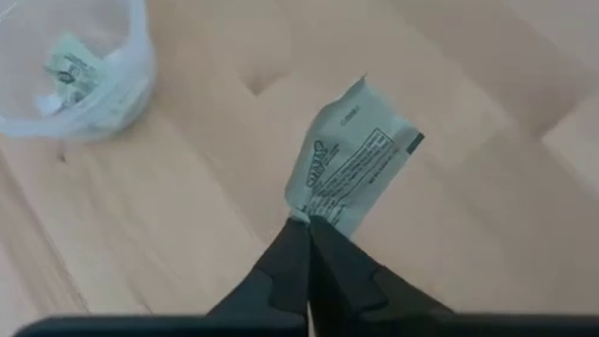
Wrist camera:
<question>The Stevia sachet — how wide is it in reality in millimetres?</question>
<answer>roughly 27 mm</answer>
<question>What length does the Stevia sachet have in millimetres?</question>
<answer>roughly 41 mm</answer>
